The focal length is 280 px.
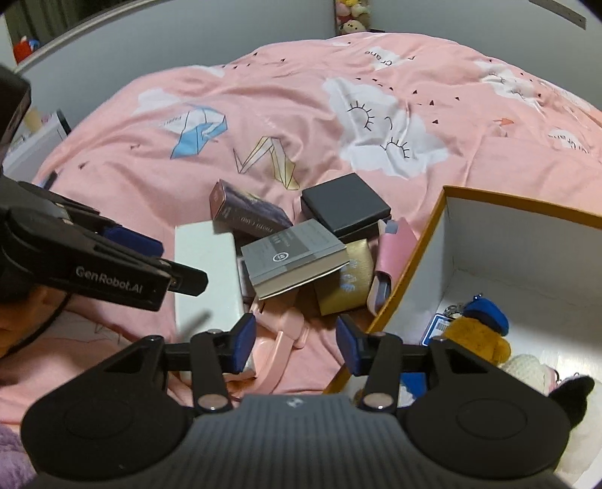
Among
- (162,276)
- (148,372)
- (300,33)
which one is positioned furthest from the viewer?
(300,33)

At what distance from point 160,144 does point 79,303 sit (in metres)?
0.211

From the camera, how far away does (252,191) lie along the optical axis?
33.4cm

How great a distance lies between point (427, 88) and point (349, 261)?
0.511 m

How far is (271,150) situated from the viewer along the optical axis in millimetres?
347

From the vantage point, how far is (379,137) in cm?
41.2

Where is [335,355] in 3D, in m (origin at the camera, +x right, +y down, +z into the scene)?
(0.037, 0.095, 0.248)

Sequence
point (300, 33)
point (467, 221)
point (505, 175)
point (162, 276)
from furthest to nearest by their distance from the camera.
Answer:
1. point (300, 33)
2. point (505, 175)
3. point (467, 221)
4. point (162, 276)

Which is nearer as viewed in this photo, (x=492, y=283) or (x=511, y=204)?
(x=511, y=204)

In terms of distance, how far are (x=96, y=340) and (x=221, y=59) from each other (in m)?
1.645

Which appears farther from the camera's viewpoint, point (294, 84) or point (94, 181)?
point (294, 84)

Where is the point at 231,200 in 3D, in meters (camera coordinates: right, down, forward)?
(-0.060, -0.050, 0.260)

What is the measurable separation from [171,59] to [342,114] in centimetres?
124.4

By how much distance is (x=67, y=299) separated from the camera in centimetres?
17.0

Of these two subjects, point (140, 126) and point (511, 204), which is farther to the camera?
point (140, 126)

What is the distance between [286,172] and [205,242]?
6.18 inches

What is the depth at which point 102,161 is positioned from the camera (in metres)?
0.253

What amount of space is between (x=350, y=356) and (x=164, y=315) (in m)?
0.178

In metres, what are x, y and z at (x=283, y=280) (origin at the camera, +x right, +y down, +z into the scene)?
(-0.009, 0.021, 0.221)

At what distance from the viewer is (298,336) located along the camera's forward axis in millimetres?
255

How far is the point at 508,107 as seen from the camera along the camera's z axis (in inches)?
17.60

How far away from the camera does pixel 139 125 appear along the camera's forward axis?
315mm

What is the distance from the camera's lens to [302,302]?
27.1cm
